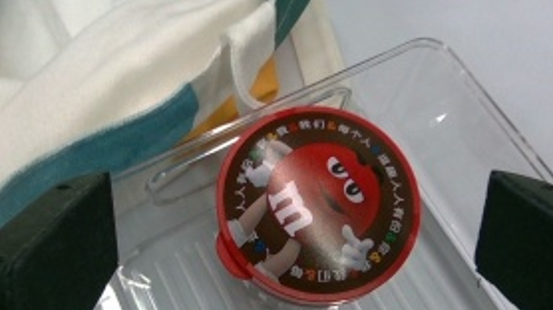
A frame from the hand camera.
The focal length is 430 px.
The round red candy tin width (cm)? 6.2
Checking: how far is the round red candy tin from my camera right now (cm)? 13.3
